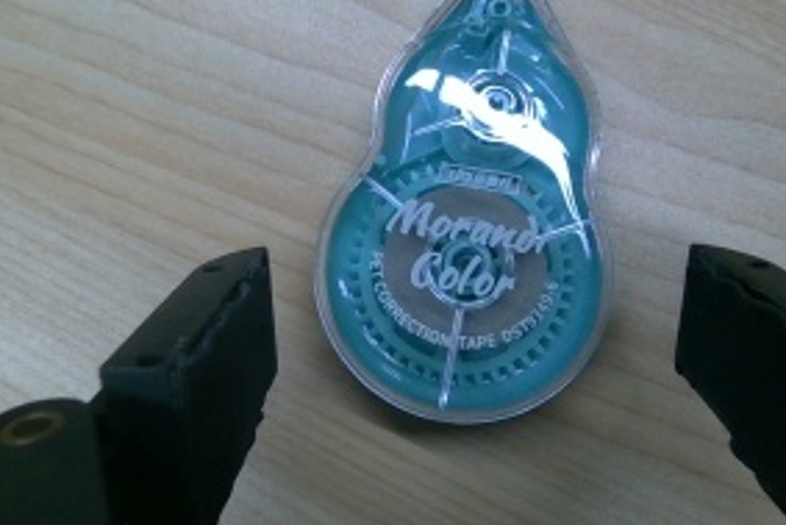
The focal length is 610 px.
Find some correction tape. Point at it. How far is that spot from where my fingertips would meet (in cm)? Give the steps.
Where the fingertips would meet: at (471, 273), depth ≈ 11.2 cm
Correction tape: at (459, 279), depth ≈ 10.1 cm
Ahead = object depth − fingertip depth = 10.1 − 11.2 = -1.1 cm
Right of the fingertips ≈ -0.3 cm
Down from the fingertips ≈ 0.0 cm
Straight-line distance = √(ahead² + right² + down²) = √((-1.1)² + (-0.3)² + 0.0²) = 1.1 cm
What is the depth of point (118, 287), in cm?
11.2
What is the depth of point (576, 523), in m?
0.109
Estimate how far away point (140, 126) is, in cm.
11.7
